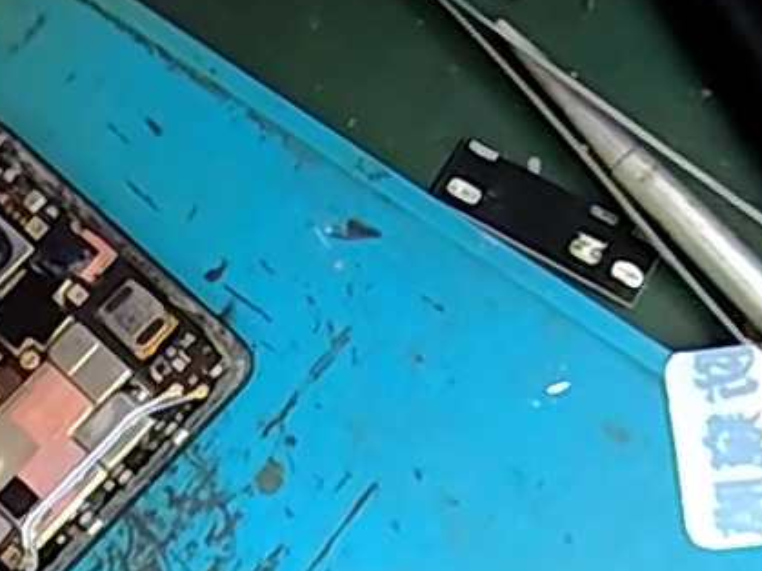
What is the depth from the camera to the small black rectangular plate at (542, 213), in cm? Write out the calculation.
Opposite edges: (445, 162), (648, 278)
Actual size across the line of sight ~ 4.6 cm
Size in the image = sqrt((648 - 445)**2 + (278 - 162)**2) = 234 px
Focal length ~ 1070 px
Distance = focal length * actual size / size in the image = 1070 * 4.6 / 234 = 21.0 cm
